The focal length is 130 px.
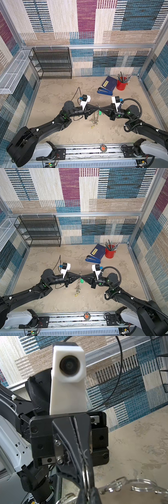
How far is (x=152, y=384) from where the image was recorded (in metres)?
0.760

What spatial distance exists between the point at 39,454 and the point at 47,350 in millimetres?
618

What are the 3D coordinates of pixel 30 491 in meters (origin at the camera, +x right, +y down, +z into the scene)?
(-0.168, 0.211, 0.439)

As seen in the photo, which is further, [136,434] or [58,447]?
[136,434]

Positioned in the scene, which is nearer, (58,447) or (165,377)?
(58,447)

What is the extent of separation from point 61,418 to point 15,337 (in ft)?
2.179

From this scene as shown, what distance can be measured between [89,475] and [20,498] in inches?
22.90

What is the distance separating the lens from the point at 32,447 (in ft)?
0.548

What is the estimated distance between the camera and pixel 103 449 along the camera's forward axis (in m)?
0.187

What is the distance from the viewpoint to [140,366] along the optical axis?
72.5 cm

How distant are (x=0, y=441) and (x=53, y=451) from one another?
313 millimetres

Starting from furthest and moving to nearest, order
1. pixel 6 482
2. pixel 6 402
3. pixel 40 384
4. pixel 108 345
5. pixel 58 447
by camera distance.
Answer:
pixel 6 482 > pixel 108 345 > pixel 6 402 > pixel 40 384 > pixel 58 447

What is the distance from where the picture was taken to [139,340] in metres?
0.647

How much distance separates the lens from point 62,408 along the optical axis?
0.587 ft

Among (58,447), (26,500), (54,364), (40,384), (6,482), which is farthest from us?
(6,482)

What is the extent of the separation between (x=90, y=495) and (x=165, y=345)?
851mm

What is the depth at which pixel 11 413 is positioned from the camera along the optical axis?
1.005 ft

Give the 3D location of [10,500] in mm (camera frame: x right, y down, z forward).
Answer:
(-302, 307, 571)

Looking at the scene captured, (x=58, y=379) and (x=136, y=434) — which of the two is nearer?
(x=58, y=379)

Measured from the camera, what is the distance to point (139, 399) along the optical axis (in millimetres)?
776

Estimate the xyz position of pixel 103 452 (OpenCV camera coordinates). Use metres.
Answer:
(0.027, 0.041, 0.185)

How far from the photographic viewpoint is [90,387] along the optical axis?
72.6 centimetres

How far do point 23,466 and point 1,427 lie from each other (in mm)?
124
